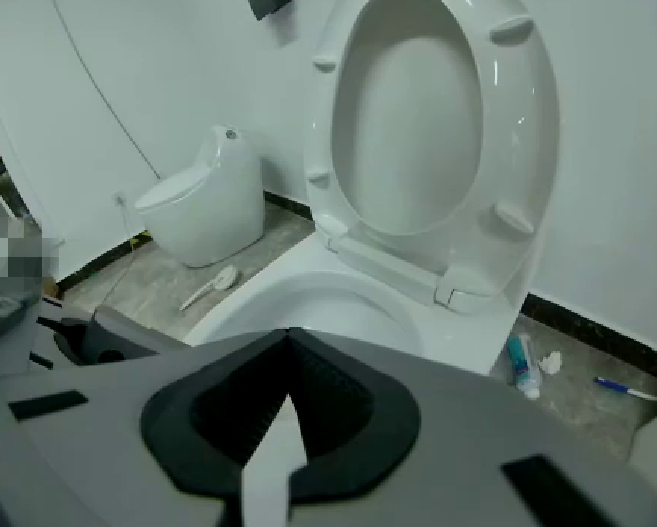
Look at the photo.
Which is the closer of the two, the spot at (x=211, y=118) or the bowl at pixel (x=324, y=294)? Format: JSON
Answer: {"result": "bowl at pixel (x=324, y=294)"}
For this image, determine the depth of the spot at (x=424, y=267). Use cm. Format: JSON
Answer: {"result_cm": 32.4}
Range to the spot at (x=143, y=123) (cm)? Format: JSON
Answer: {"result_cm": 104.9}
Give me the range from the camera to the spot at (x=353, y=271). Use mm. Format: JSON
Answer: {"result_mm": 399}
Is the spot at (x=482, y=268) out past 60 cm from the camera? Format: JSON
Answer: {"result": false}
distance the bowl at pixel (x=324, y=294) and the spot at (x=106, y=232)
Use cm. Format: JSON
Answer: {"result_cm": 178.3}
